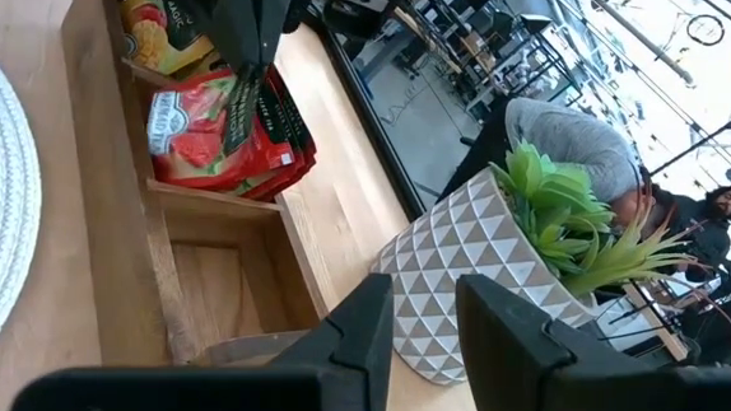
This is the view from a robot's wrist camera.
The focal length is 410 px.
(1) What's the range from the camera to the surface at <139, 350>?
Solution: Its depth is about 0.146 m.
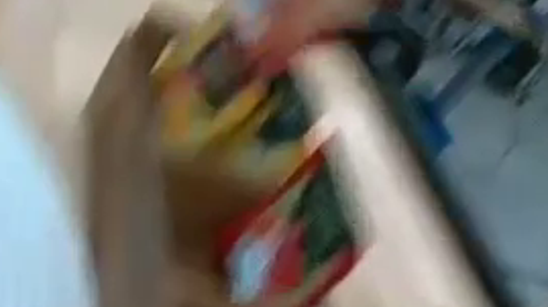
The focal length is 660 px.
(2) What's the range from the camera to the surface at <449, 37>?
Solution: Its depth is about 4.290 m.
